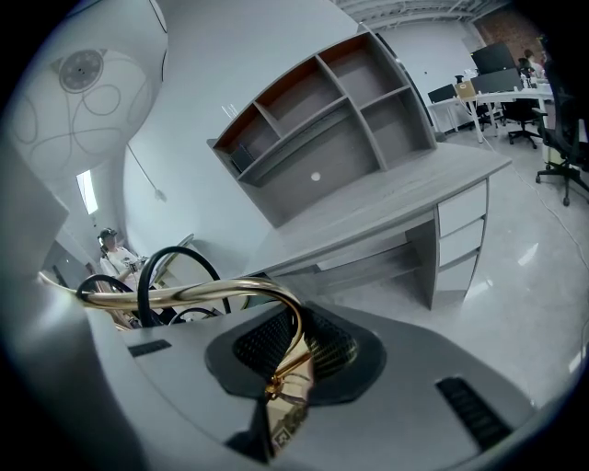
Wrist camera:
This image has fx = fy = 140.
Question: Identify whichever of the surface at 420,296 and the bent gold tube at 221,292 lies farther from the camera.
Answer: The surface at 420,296.

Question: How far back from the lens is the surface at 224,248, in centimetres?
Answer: About 122.9 centimetres.

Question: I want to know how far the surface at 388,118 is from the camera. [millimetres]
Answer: About 429 millimetres.

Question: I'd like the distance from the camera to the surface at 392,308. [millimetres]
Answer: About 656 millimetres.

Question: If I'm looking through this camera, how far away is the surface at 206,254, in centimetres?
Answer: About 136.4 centimetres.

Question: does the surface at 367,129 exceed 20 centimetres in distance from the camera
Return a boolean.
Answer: True

